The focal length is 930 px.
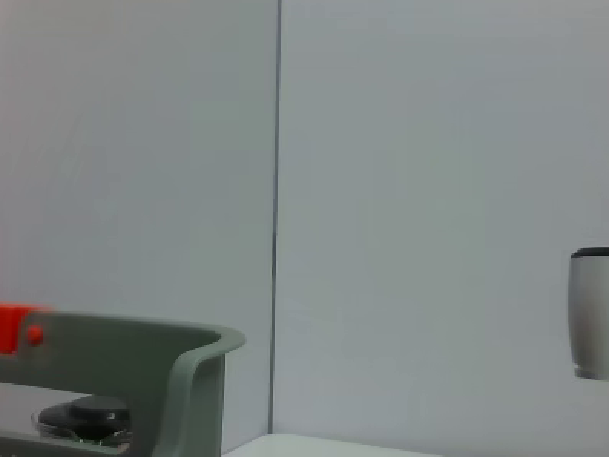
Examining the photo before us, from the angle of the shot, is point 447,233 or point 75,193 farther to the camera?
point 447,233

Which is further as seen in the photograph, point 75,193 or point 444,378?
point 444,378

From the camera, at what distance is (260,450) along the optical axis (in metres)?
0.872

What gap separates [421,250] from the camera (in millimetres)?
868

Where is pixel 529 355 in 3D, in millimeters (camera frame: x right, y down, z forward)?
(202, 114, 840)

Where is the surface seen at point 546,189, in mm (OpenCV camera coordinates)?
(210, -34, 824)

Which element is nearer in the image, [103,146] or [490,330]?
[103,146]

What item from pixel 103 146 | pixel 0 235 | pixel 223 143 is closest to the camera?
pixel 0 235

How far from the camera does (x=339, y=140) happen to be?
88.8 centimetres

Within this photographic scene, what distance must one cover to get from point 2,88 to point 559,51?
0.468 metres

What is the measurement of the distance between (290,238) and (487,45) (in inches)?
10.00

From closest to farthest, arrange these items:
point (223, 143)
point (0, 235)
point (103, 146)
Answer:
point (0, 235) → point (103, 146) → point (223, 143)

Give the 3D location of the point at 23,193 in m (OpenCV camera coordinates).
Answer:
(-0.182, -0.022, 0.604)

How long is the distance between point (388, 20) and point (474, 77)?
95 mm

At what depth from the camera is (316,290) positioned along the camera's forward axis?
90.8 centimetres

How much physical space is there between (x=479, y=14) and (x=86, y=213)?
0.393m

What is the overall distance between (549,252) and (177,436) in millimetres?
579

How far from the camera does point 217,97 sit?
0.807 meters

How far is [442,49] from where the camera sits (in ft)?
2.780

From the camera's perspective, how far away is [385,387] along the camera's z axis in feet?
2.922

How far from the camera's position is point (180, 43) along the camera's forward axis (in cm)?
75.3

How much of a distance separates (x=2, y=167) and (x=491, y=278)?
0.451 meters

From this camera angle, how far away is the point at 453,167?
85.2 cm
